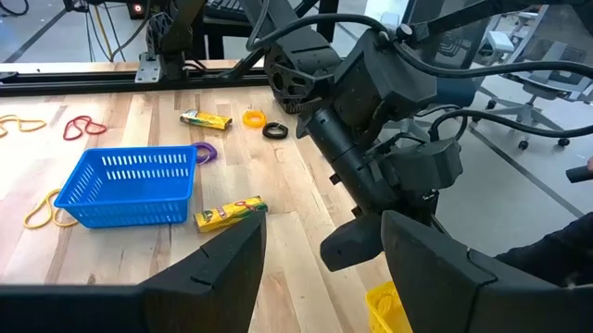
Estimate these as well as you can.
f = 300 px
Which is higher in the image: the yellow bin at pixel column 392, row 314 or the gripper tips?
the gripper tips

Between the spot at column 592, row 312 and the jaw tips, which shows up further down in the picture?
the spot at column 592, row 312

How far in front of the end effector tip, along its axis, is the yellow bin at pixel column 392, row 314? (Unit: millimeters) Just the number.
145

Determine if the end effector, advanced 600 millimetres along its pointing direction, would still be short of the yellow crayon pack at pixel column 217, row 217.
no

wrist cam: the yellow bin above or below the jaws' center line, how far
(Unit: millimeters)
down by 195

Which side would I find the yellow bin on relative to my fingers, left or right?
right

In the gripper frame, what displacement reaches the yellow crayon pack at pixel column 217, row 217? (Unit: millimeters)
left by 119, down by 140, forward by 254

